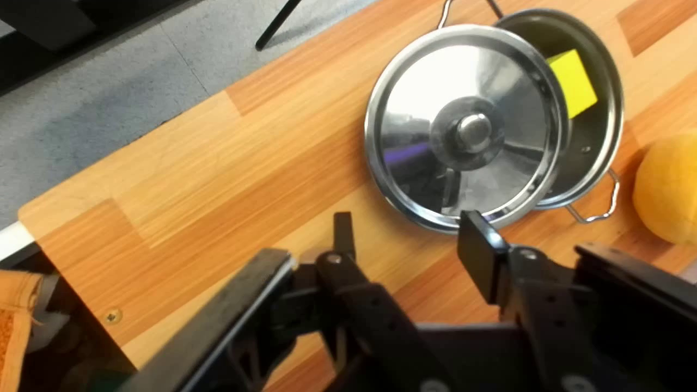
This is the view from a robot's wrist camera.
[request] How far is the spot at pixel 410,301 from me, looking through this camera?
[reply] Approx. 8.8 inches
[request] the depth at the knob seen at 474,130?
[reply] Approx. 7.5 inches
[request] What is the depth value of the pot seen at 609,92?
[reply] Approx. 8.2 inches
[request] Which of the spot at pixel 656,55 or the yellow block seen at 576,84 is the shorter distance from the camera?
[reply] The yellow block seen at 576,84
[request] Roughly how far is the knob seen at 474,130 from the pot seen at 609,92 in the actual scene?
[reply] Approx. 3.2 inches
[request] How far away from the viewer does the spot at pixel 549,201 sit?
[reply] Approx. 8.5 inches
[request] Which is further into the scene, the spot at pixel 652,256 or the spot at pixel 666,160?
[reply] The spot at pixel 652,256
